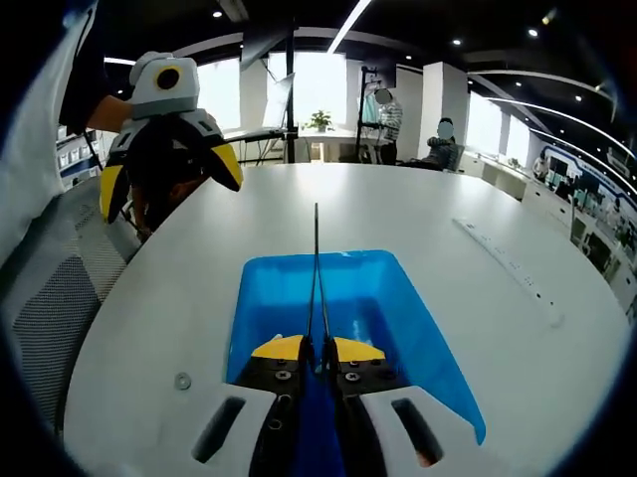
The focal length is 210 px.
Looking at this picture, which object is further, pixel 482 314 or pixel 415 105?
pixel 415 105

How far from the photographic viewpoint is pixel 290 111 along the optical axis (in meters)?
0.805

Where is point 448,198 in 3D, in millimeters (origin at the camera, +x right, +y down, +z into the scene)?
(340, -119, 474)

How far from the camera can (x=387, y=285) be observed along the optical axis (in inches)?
6.64

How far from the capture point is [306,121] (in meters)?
3.036

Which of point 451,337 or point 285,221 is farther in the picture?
point 285,221

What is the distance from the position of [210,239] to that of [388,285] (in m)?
0.248

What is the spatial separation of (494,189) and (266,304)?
3.274ft

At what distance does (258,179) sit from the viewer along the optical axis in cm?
53.7

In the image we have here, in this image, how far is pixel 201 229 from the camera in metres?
0.307

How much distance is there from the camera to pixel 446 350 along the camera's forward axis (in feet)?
0.304

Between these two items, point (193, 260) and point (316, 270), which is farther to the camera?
point (193, 260)

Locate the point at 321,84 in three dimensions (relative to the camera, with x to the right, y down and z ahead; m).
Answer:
(0.040, -3.014, 3.180)

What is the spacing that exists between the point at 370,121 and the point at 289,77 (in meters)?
1.223

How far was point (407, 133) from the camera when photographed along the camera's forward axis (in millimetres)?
3678

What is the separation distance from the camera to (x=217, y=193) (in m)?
0.455

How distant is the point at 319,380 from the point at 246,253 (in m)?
0.180
